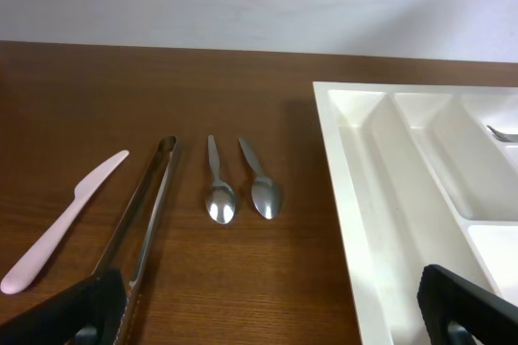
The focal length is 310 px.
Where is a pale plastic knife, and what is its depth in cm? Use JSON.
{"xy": [20, 276], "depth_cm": 23.7}
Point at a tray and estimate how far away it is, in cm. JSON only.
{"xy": [442, 205], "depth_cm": 25.4}
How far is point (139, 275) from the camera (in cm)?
24.4
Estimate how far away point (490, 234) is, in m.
0.235
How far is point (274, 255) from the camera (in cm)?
26.5
